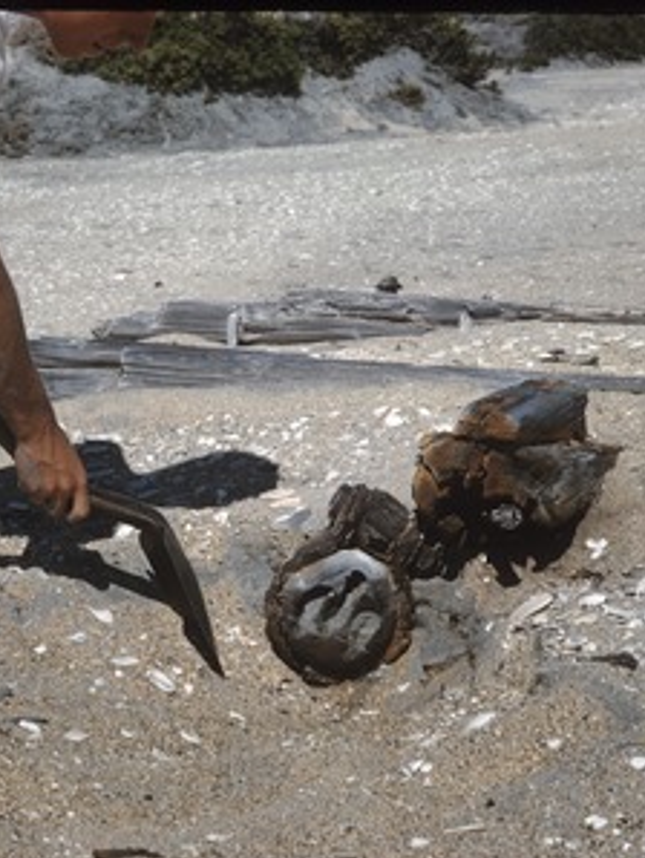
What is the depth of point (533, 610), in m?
3.465
